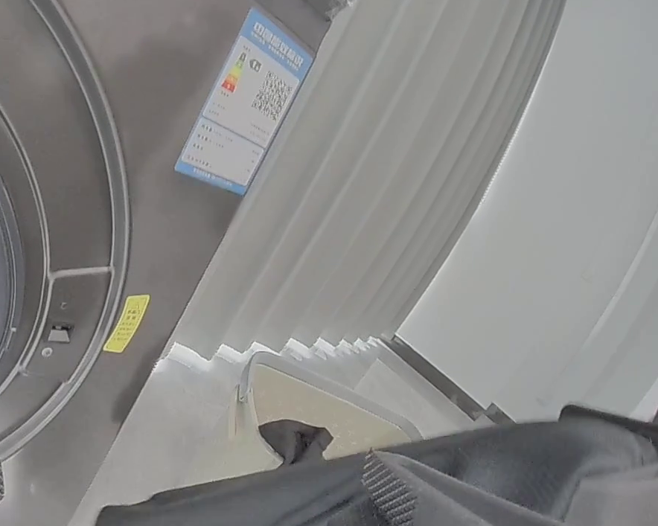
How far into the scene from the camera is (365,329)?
2.14m

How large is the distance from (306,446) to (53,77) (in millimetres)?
429

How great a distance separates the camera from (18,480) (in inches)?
9.88

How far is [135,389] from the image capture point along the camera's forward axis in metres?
0.30

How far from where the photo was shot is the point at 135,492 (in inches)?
23.39

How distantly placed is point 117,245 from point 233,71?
0.13 meters

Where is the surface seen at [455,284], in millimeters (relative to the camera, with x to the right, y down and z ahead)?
(780, 127, 2469)

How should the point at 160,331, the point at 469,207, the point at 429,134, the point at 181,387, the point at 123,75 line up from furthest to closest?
the point at 469,207 > the point at 429,134 > the point at 181,387 > the point at 160,331 > the point at 123,75

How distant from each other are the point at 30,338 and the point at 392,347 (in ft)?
8.22

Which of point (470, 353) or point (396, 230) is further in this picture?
point (470, 353)

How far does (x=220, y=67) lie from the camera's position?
0.21 metres

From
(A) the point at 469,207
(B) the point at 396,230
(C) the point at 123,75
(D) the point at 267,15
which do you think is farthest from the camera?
(A) the point at 469,207

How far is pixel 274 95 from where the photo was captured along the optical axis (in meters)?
0.25

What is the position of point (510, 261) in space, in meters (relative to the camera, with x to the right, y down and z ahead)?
(1.087, -0.010, 2.365)

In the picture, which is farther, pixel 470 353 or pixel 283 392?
pixel 470 353

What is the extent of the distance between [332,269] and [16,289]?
4.129 ft

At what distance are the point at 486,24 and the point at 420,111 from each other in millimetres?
509

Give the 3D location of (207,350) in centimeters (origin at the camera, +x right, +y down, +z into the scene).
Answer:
(-35.3, 26.5, 111.0)

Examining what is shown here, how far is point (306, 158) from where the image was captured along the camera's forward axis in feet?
3.32

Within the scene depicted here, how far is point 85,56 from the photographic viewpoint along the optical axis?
14.9cm

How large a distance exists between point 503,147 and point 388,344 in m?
1.38

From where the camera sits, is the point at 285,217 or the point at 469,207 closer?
the point at 285,217

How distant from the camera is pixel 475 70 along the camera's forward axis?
4.895ft
